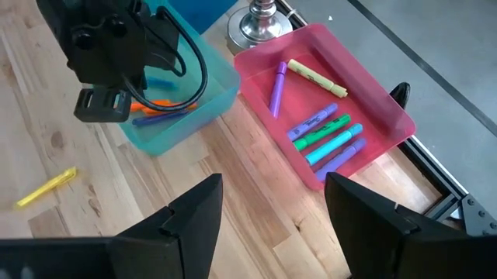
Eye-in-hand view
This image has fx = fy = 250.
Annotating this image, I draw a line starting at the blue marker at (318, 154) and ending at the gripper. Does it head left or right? Left.
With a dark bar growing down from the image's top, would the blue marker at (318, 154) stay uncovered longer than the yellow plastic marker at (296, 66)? Yes.
